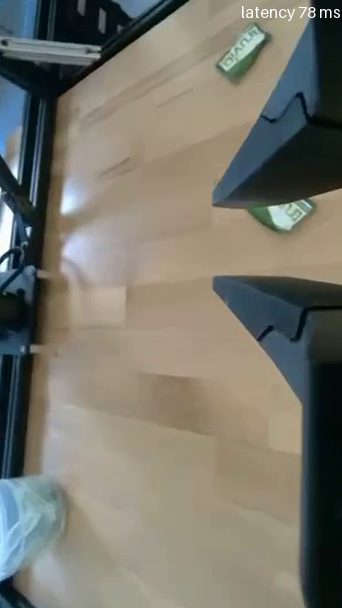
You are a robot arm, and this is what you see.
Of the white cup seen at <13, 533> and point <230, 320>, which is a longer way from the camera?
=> the white cup seen at <13, 533>
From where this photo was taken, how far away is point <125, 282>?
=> 16.6in
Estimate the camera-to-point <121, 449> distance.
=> 15.5in
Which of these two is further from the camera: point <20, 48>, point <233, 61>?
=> point <20, 48>
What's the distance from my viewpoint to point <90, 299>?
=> 18.1in
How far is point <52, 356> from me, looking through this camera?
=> 19.6in
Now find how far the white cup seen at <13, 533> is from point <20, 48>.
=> 24.2in
